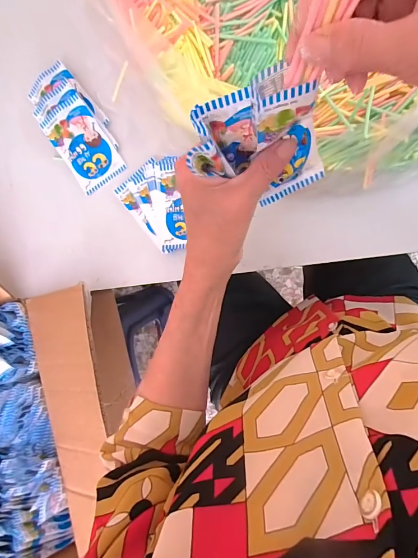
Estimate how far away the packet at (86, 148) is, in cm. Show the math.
Edge pixels: (37, 105), (96, 191)
Actual span ≈ 13.0 cm
Span in pixels = √((96 - 37)² + (191 - 105)²) = 104 px
Focal length ≈ 340 px
Distance = focal length · actual span / span in pixels = 340 · 13.0 / 104 = 42.5 cm
